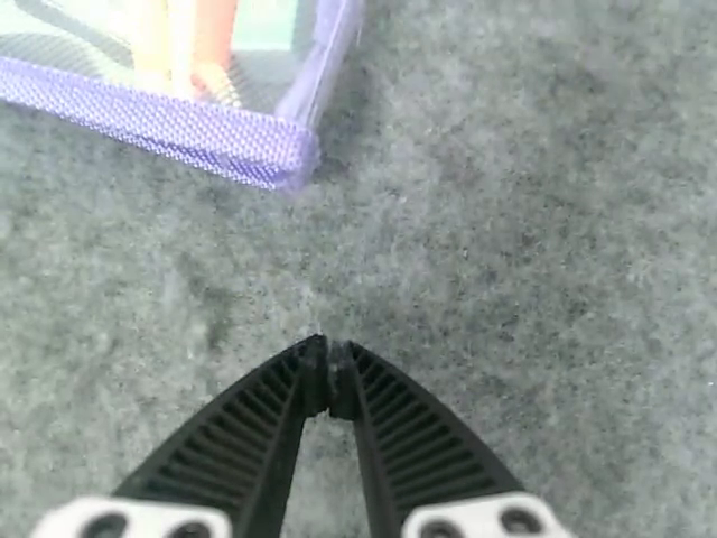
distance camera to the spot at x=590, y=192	14.4 centimetres
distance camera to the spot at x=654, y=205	14.4 centimetres
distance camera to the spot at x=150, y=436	13.1 centimetres
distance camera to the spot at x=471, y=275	13.9 centimetres
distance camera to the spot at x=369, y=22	14.8 centimetres
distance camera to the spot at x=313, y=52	14.1 centimetres
